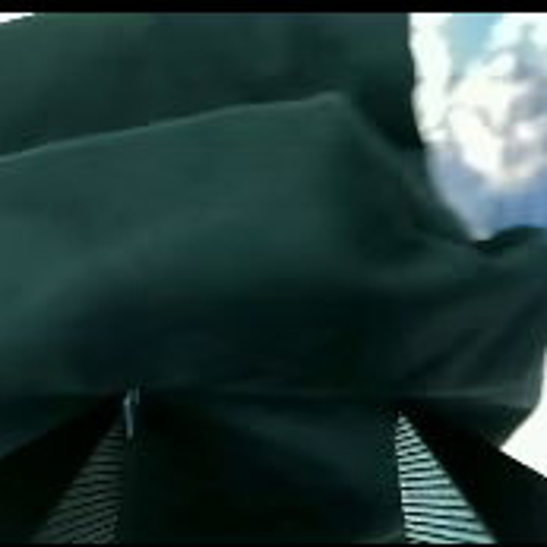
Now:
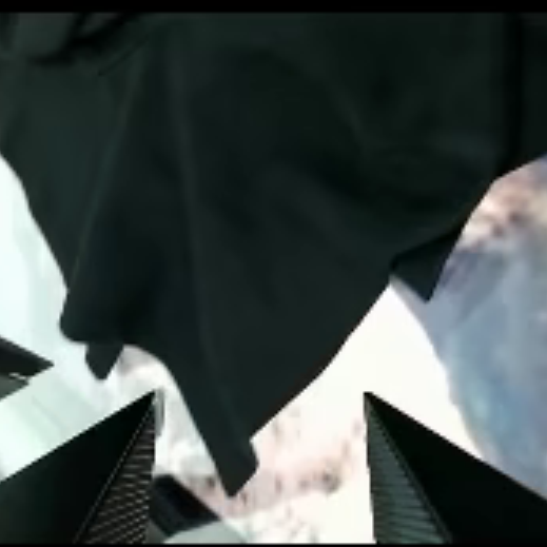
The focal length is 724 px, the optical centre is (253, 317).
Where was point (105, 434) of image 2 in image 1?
on the gripper
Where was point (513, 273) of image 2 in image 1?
out of view
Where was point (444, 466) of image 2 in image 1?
on the gripper
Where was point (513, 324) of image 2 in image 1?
out of view
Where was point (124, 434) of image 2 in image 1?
on the gripper
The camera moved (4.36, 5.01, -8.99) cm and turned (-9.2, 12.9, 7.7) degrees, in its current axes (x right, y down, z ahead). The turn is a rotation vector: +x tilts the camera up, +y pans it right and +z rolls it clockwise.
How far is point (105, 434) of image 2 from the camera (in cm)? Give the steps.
Match in image 1: it moves with the camera, so can't triangulate
Estimated depth ≈ 10.1 cm
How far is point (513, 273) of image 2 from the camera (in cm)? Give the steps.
Match in image 1: out of view, so can't triangulate
Estimated depth ≈ 19.8 cm
